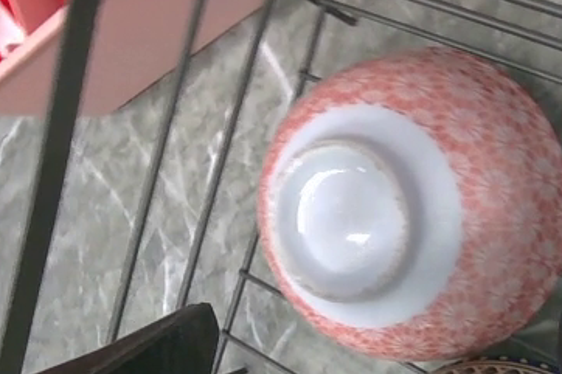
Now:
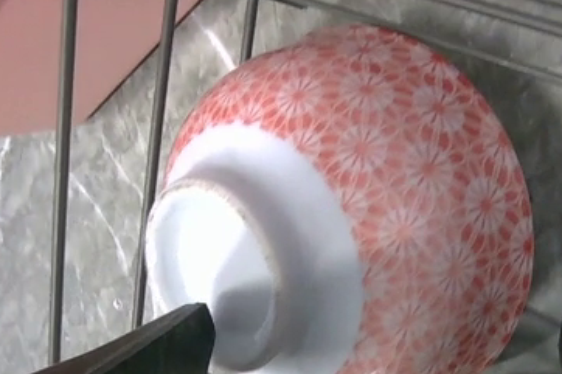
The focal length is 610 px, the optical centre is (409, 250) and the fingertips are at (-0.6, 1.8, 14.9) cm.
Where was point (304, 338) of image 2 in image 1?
[411, 271]
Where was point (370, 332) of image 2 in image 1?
[463, 268]
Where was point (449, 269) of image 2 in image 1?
[523, 221]
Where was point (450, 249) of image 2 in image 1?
[525, 206]
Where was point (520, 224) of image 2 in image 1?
out of view
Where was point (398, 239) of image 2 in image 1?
[490, 193]
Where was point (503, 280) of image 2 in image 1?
[552, 240]
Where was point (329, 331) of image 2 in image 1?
[432, 265]
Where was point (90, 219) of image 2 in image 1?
[104, 204]
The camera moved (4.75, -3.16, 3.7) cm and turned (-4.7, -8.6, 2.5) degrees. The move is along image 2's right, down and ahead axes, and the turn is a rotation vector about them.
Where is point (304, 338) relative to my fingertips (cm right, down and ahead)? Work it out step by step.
Same point in image 1: (411, 271)
Lens distortion: small
With the camera's turn undone = (411, 271) rotated by (4.7, 8.6, -2.5) degrees = (503, 219)
Disparity in x = 503 - 304 = 199 px
Pixels from centre = 503 - 409 = 94 px
Depth = (focal length * move right - pixels from centre * move ahead) / disparity = (610 * 4.75 - 94 * 3.7) / 199 = (2897.5 - 347.8) / 199 = 2549.7 / 199 = 12.8 cm
Right of the camera = (x - centre x) * depth / focal length = (304 - 409) * 12.8 / 610 = -2.2 cm
Down from the camera = (y - centre y) * depth / focal length = (338 - 250) * 12.8 / 610 = 1.8 cm
From the fingertips = (right, down, depth) - fingertips = (-2.2, 1.8, 12.8) - (-0.6, 1.8, 14.9) = (-1.6, 0.0, -2.1) cm
Between the fingers? maybe
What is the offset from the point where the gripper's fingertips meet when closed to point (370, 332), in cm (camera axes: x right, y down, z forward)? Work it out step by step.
Same point in image 1: (463, 268)
Lens distortion: small
With the camera's turn undone = (463, 268) rotated by (4.7, 8.6, -2.5) degrees = (557, 213)
Disparity in x = 557 - 370 = 187 px
Pixels from centre = 557 - 409 = 148 px
Depth = (focal length * move right - pixels from centre * move ahead) / disparity = (610 * 4.75 - 148 * 3.7) / 187 = (2897.5 - 547.6) / 187 = 2349.9 / 187 = 12.6 cm
Right of the camera = (x - centre x) * depth / focal length = (370 - 409) * 12.6 / 610 = -0.8 cm
Down from the camera = (y - centre y) * depth / focal length = (332 - 250) * 12.6 / 610 = 1.7 cm
From the fingertips = (right, down, depth) - fingertips = (-0.8, 1.7, 12.6) - (-0.6, 1.8, 14.9) = (-0.2, -0.1, -2.3) cm
Between the fingers? no
